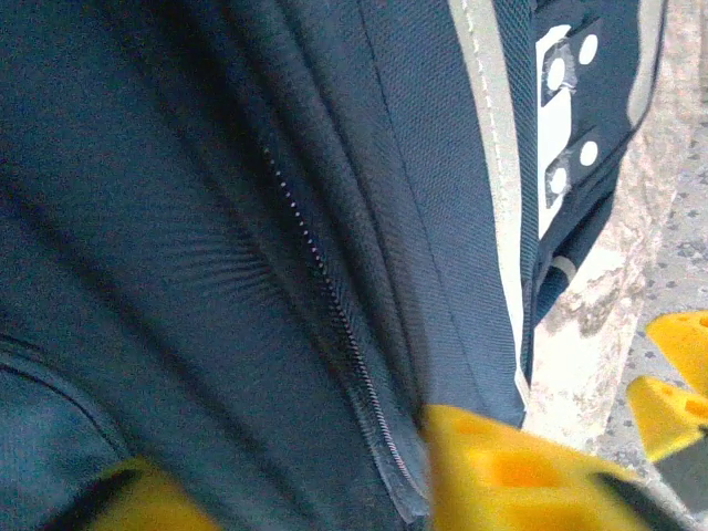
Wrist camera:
estimated depth of the surface at (594, 83) - 24.2 centimeters
the surface at (574, 168) range from camera - 25.8 centimeters
3D distance between the surface at (574, 168) and the surface at (585, 114) - 3.1 centimeters
the surface at (600, 467) distance from lens - 6.4 centimeters
camera distance difference the surface at (691, 38) vs the surface at (585, 114) - 27.1 centimeters
distance camera to the surface at (556, 440) - 51.3 centimeters
